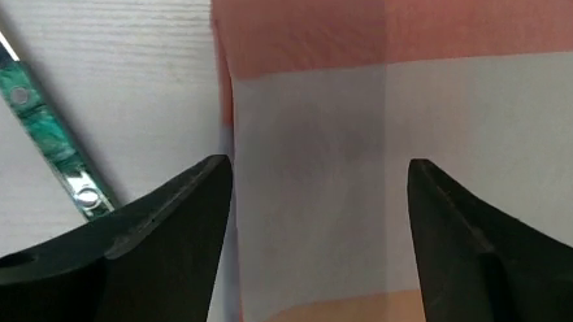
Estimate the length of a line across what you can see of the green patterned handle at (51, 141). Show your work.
Actual span ≈ 1.3 cm
Edge pixels: (39, 150), (67, 131)
Span in pixels = √((67 − 39)² + (150 − 131)²) = 34 px
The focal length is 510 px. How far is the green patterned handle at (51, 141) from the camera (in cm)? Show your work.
Depth = focal length × actual span / span in pixels = 510 × 1.3 / 34 = 19.5 cm
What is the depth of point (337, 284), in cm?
22.6
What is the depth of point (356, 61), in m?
0.21
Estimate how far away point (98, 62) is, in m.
0.20
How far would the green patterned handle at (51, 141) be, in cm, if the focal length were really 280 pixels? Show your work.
Depth = focal length × actual span / span in pixels = 280 × 1.3 / 34 = 10.7 cm
